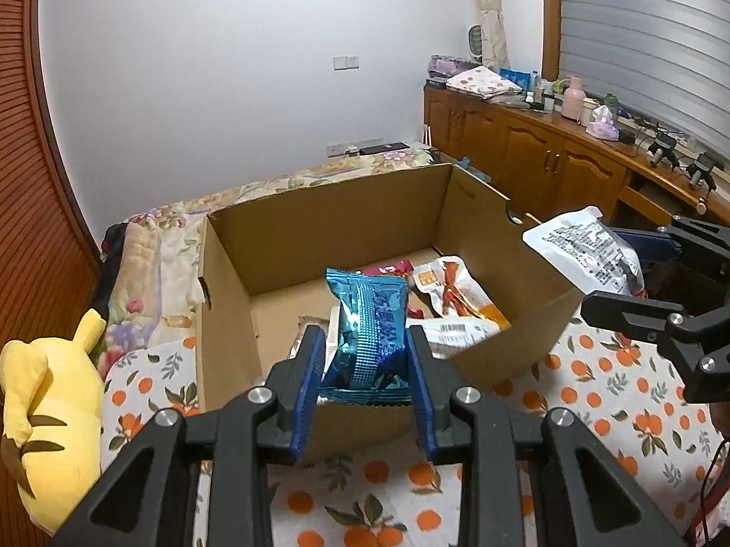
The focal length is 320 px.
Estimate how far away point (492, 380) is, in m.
0.248
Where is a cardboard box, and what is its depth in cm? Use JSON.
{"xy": [267, 251], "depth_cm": 35.2}
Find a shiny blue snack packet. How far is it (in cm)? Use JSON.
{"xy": [368, 370], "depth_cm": 10.9}
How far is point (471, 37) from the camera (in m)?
1.884
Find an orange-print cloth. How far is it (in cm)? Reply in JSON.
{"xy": [370, 514], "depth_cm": 18.2}
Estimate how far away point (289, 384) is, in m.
0.086
